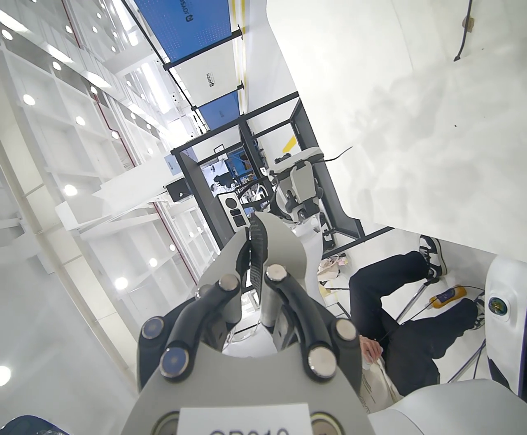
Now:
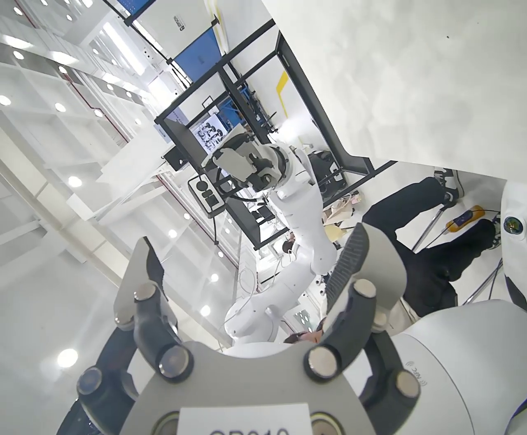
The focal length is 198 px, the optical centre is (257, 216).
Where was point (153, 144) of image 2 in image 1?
[159, 173]
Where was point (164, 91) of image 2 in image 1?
[181, 132]
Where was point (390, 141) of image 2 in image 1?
[391, 206]
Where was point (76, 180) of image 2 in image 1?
[72, 189]
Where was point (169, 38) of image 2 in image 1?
[197, 89]
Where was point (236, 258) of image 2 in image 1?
hidden
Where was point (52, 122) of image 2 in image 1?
[68, 132]
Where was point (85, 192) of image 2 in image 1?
[77, 202]
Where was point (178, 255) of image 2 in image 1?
[152, 286]
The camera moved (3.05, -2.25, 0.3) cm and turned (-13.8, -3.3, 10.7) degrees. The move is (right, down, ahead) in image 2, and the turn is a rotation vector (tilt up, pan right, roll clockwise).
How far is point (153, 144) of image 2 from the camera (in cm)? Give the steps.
Match in image 1: (159, 173)
Lens distortion: small
Corrected for the turn = (159, 173) rotated by (13.8, 3.3, -10.7) degrees = (155, 141)
Disparity in y = 141 - 144 = -3 px, too small to triangulate
Depth ≈ 290.1 cm
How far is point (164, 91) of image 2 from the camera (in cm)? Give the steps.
Match in image 1: (181, 132)
Lens distortion: too large to triangulate
Depth ≈ 453.8 cm
